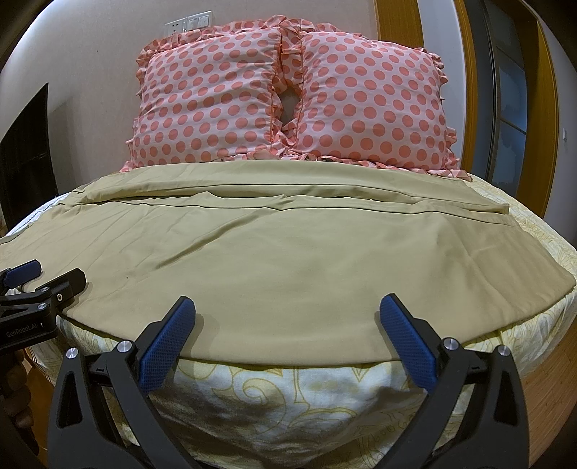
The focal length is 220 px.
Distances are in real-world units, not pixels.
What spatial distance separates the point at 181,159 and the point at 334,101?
0.39 meters

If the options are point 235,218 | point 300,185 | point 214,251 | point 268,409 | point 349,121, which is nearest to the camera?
point 268,409

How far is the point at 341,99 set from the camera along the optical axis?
413mm

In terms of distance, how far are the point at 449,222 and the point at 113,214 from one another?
41.3cm

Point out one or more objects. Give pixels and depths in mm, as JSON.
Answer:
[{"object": "bed", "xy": [289, 400], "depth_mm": 76}]

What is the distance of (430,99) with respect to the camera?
0.39 metres

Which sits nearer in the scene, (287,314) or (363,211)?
(287,314)

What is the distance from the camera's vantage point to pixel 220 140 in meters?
0.47

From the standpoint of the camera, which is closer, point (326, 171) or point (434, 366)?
point (434, 366)

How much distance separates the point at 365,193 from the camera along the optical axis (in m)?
0.26

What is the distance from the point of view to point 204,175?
0.31 m

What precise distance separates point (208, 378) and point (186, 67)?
66.4 centimetres

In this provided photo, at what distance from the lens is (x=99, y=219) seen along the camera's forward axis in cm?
22.7

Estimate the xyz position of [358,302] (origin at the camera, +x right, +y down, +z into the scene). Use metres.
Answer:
(0.039, 0.038, 0.117)

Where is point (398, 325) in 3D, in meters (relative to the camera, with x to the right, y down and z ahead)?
(0.049, 0.040, 0.085)

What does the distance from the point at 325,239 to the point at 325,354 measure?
0.10m

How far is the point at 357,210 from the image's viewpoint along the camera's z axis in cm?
22.3

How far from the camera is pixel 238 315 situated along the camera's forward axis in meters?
0.11
